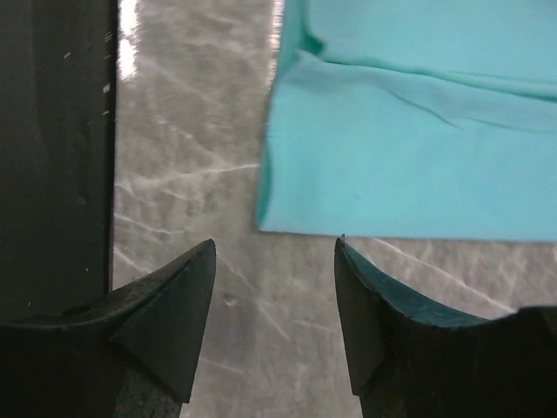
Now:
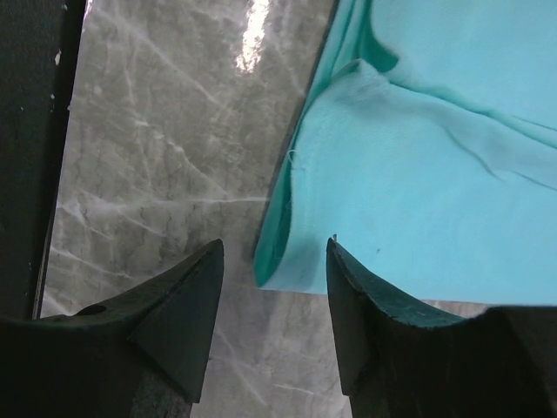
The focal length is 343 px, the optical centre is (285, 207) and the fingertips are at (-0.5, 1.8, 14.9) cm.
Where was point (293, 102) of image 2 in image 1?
[263, 90]
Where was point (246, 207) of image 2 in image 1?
[243, 173]
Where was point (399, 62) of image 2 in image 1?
[328, 45]
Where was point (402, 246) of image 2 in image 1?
[378, 192]
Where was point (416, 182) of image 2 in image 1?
[377, 137]
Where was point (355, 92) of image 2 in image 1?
[302, 74]
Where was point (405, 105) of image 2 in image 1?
[346, 77]
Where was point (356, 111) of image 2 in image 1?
[308, 87]
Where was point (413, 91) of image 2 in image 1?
[348, 65]
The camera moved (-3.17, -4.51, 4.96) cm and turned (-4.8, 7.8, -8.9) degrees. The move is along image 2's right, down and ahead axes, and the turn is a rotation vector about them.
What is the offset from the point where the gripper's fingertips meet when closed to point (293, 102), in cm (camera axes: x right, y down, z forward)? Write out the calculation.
In image 1: (263, 90)
Lens distortion: small
Corrected for the turn = (263, 90) rotated by (4.8, -7.8, 8.9) degrees = (236, 49)
Parallax in x = 236 − 293 = -57 px
Pixels from centre = 236 − 285 = -49 px
Depth = (focal length × move right − pixels from centre × move ahead) / parallax = (343 × (-3.17) − (-49) × 4.96) / (-57) = (-1087.31 − (-243.04)) / (-57) = -844.27 / (-57) = 14.8 cm
Right of the camera = (x − centre x) × depth / focal length = (293 − 285) × 14.8 / 343 = 0.3 cm
Down from the camera = (y − centre y) × depth / focal length = (102 − 207) × 14.8 / 343 = -4.5 cm
Offset = (right, down, depth) − fingertips = (0.3, -4.5, 14.8) − (-0.5, 1.8, 14.9) = (0.8, -6.3, -0.1) cm
Between the fingers? no
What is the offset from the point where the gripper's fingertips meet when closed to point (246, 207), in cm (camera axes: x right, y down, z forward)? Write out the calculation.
In image 1: (243, 173)
Lens distortion: small
Corrected for the turn = (243, 173) rotated by (4.8, -7.8, 8.9) degrees = (202, 132)
Parallax in y = 132 − 207 = -75 px
Pixels from centre = 132 − 207 = -75 px
Depth = (focal length × move down − pixels from centre × move ahead) / parallax = (343 × (-4.51) − (-75) × 4.96) / (-75) = (-1546.93 − (-372)) / (-75) = -1174.93 / (-75) = 15.7 cm
Right of the camera = (x − centre x) × depth / focal length = (246 − 285) × 15.7 / 343 = -1.8 cm
Down from the camera = (y − centre y) × depth / focal length = (207 − 207) × 15.7 / 343 = 0.0 cm
Offset = (right, down, depth) − fingertips = (-1.8, 0.0, 15.7) − (-0.5, 1.8, 14.9) = (-1.3, -1.8, 0.8) cm
Between the fingers? no
